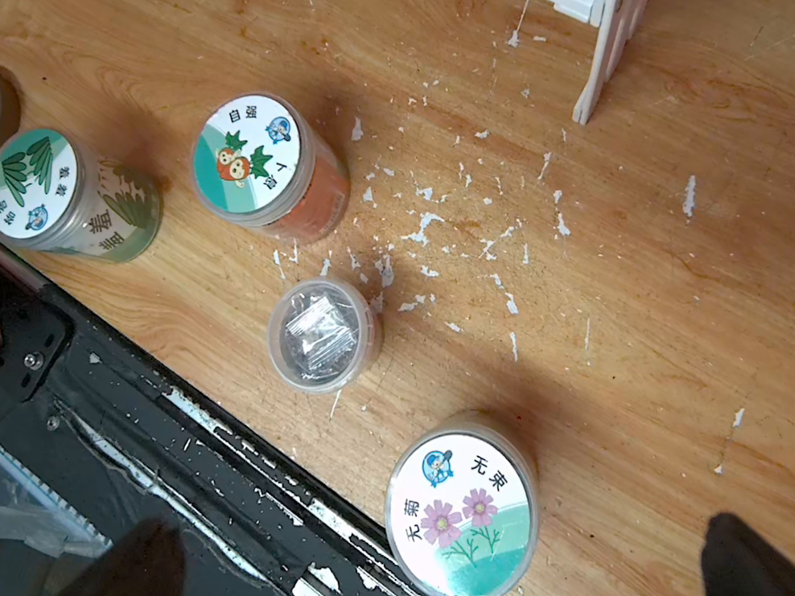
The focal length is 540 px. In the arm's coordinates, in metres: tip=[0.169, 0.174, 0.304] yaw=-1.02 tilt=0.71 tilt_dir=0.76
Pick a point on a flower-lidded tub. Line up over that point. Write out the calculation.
Flower-lidded tub: at (461, 487)
Spot straight below the gripper: (514, 418)
Offset right in the picture: about -0.026 m
Offset up in the picture: about -0.027 m
Picture right, in the arm's axes = (cos(yaw), sin(yaw)) = (cos(-1.02), sin(-1.02)) = (0.523, -0.852)
Picture up, in the arm's axes = (-sin(yaw), cos(yaw)) = (0.852, 0.523)
Move = offset right * picture right + offset up * picture up = -0.026 * (0.523, -0.852) + (-0.027) * (0.852, 0.523) = (-0.037, 0.008) m
Goal = tip + move = (0.169, 0.174) + (-0.037, 0.008) = (0.132, 0.182) m
Distance to move = sqrt((-0.037)^2 + 0.008^2) = 0.038 m
Lined up before moving (within 0.02 m)? 0.038 >= 0.02, so no
